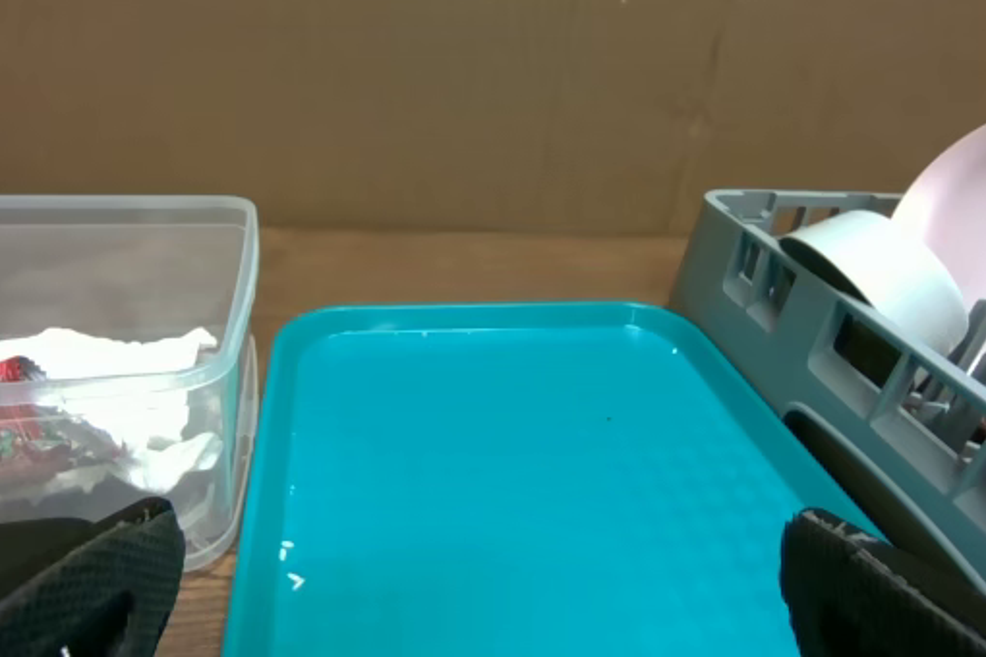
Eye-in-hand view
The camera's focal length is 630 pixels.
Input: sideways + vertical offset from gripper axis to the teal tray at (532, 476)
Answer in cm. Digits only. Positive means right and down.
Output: (2.4, 15.5)
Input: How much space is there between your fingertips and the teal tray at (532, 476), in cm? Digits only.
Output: 24.8
